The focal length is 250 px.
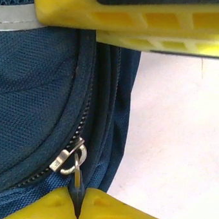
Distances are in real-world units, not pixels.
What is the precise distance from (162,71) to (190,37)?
167 millimetres

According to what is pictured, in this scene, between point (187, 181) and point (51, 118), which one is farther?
point (187, 181)

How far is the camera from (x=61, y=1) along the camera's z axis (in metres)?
0.064

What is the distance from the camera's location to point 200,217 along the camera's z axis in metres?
0.240

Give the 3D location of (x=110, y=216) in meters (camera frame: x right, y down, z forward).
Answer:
(0.000, 0.030, 0.072)

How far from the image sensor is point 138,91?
0.734 feet

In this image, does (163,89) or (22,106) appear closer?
(22,106)

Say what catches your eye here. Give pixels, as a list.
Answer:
- metal slider (69, 157)

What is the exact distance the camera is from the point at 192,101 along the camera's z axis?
0.246 m

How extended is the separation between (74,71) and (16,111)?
1.03 inches

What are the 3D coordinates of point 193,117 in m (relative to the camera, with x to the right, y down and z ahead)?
(0.076, 0.007, 0.245)

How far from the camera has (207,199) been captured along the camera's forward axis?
0.244 metres

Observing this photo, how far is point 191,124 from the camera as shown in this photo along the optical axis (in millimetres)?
244

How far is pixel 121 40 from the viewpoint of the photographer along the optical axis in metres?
0.090

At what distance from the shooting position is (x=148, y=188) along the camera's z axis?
0.221 m

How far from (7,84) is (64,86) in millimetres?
21
